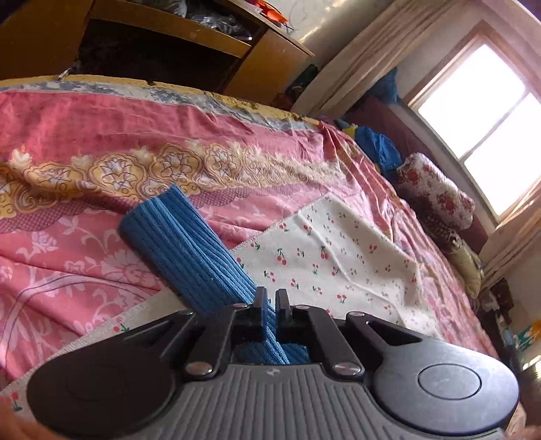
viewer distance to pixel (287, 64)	985 millimetres.
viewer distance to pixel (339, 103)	1813 millimetres.
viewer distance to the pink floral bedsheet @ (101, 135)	204 millimetres.
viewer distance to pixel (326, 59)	1823 millimetres.
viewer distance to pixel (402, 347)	65 millimetres.
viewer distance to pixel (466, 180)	1693 millimetres.
